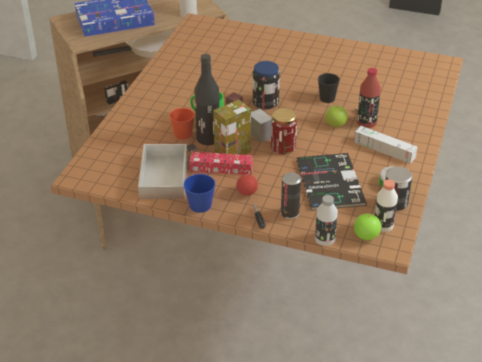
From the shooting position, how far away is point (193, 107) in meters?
2.814

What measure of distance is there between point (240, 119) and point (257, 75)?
0.272 m

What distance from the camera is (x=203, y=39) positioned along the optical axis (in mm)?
3219

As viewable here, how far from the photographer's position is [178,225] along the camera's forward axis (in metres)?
3.698

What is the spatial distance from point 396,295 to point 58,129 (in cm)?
187.3

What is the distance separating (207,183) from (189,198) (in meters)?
0.078

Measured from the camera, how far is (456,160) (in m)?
4.039

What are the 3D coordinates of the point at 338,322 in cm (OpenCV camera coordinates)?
(37.0, 53.6, 327.2)

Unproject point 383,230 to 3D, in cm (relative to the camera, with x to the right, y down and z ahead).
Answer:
(39.7, 13.7, 239.9)

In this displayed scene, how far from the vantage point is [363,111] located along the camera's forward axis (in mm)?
2746

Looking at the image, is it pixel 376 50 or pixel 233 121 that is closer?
pixel 233 121

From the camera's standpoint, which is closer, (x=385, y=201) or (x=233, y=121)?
(x=385, y=201)

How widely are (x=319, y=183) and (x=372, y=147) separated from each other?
0.834 ft

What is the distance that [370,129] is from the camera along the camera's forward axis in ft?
8.868

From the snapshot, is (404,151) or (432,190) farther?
(432,190)

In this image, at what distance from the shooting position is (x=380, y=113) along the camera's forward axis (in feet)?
9.332

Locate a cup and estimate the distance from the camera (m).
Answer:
(199, 191), 2.501 m

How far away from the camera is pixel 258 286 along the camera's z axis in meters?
3.419
